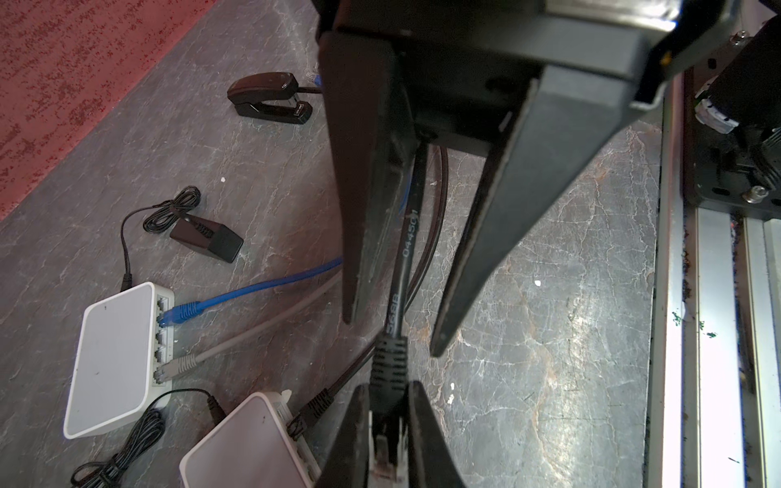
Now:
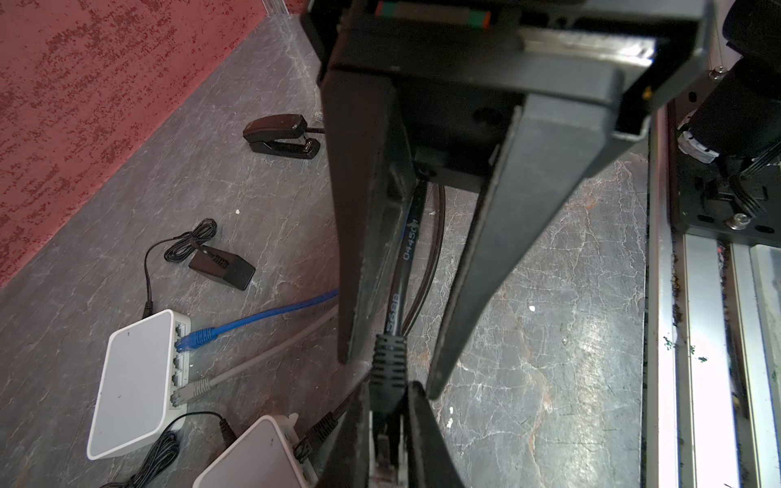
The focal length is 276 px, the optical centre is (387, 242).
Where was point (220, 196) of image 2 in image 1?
[203, 163]
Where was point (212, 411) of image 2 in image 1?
[199, 388]
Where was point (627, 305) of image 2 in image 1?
[635, 280]
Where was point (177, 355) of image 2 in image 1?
[160, 330]
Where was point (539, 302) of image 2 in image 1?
[545, 277]
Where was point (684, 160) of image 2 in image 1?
[701, 130]
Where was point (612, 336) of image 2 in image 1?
[620, 311]
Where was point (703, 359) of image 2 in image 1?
[712, 334]
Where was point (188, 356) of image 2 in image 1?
[172, 331]
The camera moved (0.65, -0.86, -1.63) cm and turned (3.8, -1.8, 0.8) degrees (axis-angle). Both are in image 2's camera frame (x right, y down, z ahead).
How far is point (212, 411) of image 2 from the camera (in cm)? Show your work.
Same point in image 1: (199, 388)
Lens distortion: small, but non-square pixels can throw off triangulation
Estimated depth ~ 24.2 cm
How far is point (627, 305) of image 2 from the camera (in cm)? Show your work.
Same point in image 1: (635, 280)
Lens distortion: small
With the camera's turn undone = (635, 280) rotated by (-3.8, 1.8, -0.8) degrees = (655, 297)
Shift in x = 655 - 627 = 28 px
Pixels from centre = 655 - 387 = 268 px
Depth = (focal length * move right - pixels from centre * move ahead) / shift = (276 * 0.65 - 268 * (-1.63)) / 28 = (179.4 - (-436.84)) / 28 = 616.24 / 28 = 22.0 cm
